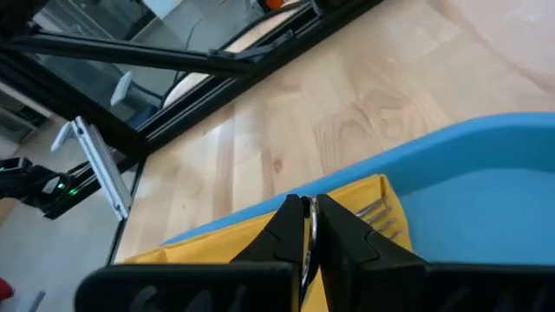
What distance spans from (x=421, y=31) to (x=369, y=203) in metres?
0.175

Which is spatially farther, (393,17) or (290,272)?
(393,17)

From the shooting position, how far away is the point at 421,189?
16.3 cm

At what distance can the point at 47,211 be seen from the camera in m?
0.518

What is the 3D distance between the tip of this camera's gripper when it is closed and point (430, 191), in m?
0.092

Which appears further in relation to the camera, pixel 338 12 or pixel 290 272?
pixel 338 12

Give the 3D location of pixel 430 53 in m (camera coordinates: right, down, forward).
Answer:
(0.121, -0.083, 0.221)

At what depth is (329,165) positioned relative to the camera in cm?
21.8

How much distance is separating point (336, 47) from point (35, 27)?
0.335 metres

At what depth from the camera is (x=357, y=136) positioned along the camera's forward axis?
8.59 inches

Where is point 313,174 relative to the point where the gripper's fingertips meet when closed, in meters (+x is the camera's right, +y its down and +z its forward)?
(0.017, -0.005, 0.114)

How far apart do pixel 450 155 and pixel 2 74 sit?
18.13 inches

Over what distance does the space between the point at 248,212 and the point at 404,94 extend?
15.0cm

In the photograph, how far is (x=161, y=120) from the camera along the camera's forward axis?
0.452m

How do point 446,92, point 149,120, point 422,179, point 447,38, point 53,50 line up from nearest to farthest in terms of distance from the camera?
1. point 422,179
2. point 446,92
3. point 447,38
4. point 53,50
5. point 149,120

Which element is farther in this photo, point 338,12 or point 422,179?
point 338,12

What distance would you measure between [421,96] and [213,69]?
24.2 cm

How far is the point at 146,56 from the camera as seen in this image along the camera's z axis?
0.326m

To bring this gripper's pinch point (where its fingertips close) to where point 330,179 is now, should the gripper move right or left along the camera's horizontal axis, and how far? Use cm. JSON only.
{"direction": "right", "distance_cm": 2.3}

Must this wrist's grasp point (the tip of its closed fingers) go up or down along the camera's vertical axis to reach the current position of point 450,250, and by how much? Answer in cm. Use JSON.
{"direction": "down", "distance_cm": 2.8}

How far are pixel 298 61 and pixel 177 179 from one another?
0.207 metres

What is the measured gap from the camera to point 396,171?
162 mm

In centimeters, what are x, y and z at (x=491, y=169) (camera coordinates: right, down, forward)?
(11.3, 0.6, 14.7)

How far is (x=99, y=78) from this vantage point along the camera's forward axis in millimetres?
1713

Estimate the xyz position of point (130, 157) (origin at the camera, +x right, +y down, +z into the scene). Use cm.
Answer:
(-22.7, -0.1, 42.7)

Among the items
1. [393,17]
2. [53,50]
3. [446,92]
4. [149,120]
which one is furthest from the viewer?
[149,120]

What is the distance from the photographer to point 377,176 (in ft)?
0.518
